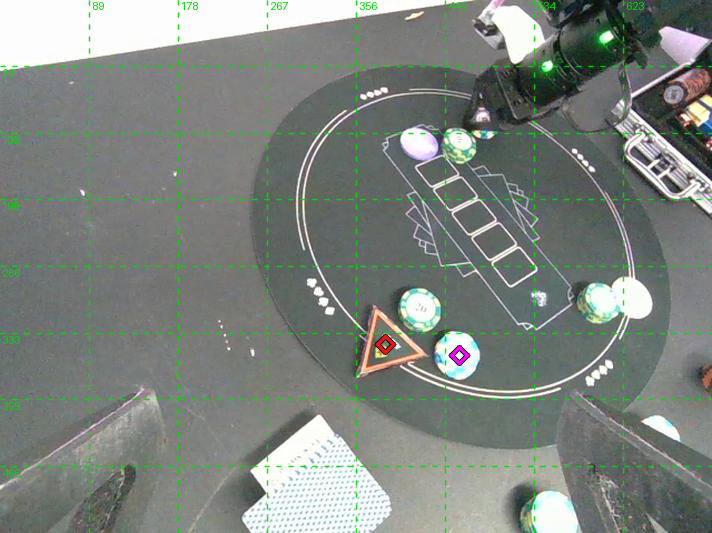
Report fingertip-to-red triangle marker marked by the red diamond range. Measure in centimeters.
30.1
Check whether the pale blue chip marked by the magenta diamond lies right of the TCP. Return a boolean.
True
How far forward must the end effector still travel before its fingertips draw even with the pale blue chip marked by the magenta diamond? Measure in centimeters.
25.8
